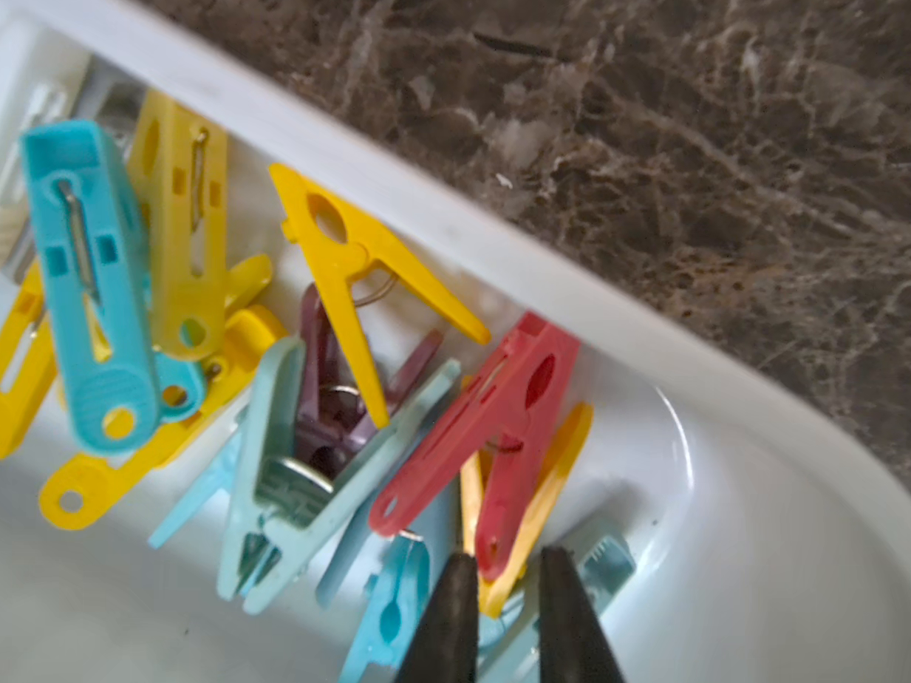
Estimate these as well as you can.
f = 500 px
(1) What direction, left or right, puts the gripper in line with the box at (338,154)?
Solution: Left, as far as I can tell.
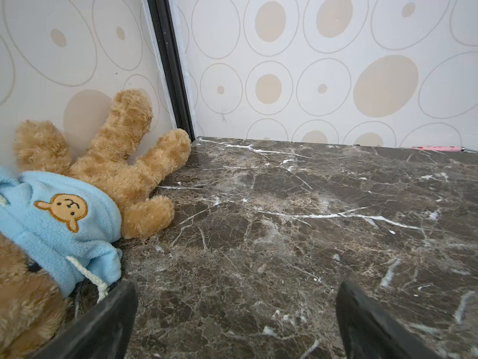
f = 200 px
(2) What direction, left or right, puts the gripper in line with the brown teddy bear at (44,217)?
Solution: Left, as far as I can tell.
